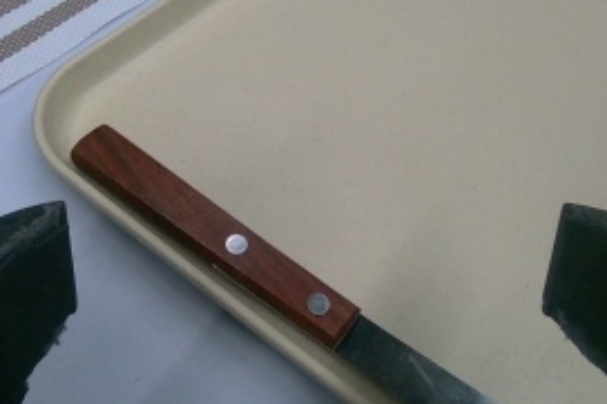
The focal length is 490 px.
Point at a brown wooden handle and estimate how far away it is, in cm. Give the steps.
Position in the image: (110, 159)
Edge pixels: (80, 138), (345, 332)
Apparent size = √((345 − 80)² + (332 − 138)²) = 328 px
Real size ≈ 9.8 cm
Distance = focal length × real size ÷ apparent size = 490 × 9.8 ÷ 328 = 14.6 cm
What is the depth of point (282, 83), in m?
0.185
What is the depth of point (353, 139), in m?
0.172
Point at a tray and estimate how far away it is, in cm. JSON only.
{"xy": [411, 81], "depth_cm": 19.0}
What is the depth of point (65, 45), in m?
0.192
